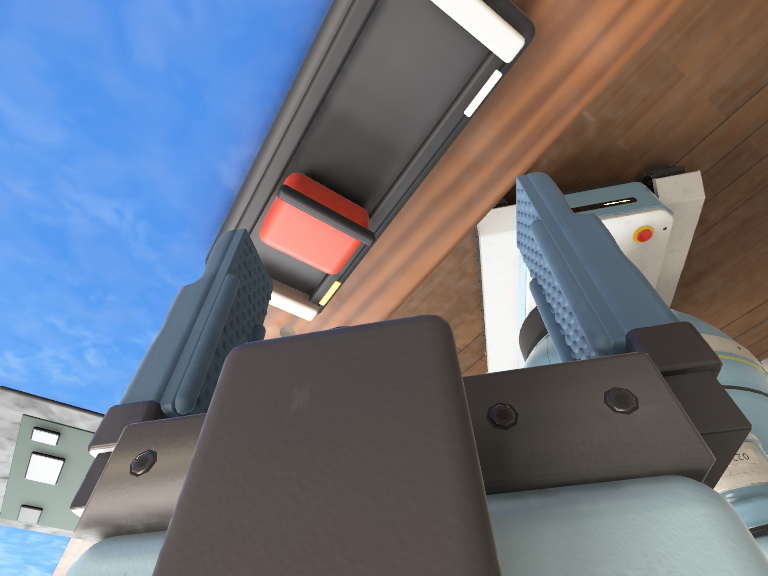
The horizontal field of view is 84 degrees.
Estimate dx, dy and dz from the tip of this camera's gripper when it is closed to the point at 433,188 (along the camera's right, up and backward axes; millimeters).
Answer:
(39, 60, -186)

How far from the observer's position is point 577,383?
69mm

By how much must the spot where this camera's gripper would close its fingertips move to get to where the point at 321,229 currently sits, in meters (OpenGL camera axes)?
(-0.042, 0.020, -0.131)

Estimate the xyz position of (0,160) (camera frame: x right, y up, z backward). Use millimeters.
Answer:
(-282, 94, -316)

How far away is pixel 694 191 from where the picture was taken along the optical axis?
3.407 feet

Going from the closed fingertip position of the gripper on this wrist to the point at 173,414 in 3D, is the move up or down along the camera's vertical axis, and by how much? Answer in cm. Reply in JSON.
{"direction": "down", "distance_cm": 4.8}

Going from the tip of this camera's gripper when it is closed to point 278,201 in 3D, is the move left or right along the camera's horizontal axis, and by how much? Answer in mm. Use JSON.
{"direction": "left", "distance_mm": 68}

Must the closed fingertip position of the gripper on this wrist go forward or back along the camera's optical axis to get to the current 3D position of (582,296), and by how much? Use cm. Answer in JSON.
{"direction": "back", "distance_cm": 6.0}

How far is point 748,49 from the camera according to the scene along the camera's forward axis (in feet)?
3.136

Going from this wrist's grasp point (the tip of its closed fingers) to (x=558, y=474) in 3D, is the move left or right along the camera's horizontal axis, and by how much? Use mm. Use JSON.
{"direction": "right", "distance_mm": 24}

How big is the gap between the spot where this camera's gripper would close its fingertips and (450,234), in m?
0.224

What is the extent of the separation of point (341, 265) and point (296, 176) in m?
0.069

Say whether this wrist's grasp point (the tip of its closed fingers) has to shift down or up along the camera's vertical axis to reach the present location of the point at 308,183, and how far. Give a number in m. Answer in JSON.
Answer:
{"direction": "up", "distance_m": 0.050}

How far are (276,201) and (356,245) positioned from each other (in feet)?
0.199

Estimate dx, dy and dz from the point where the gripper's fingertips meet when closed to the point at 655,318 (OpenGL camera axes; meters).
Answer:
(0.055, -0.025, 0.070)

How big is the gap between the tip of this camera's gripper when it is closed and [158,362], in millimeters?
84

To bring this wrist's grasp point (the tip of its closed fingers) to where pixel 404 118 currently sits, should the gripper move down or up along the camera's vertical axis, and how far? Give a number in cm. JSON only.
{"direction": "up", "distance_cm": 9.1}

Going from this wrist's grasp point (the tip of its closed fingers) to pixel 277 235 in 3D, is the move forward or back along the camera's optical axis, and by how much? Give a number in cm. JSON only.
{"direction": "forward", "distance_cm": 13.3}

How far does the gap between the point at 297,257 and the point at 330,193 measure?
5.1cm

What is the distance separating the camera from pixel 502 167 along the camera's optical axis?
1.092 feet
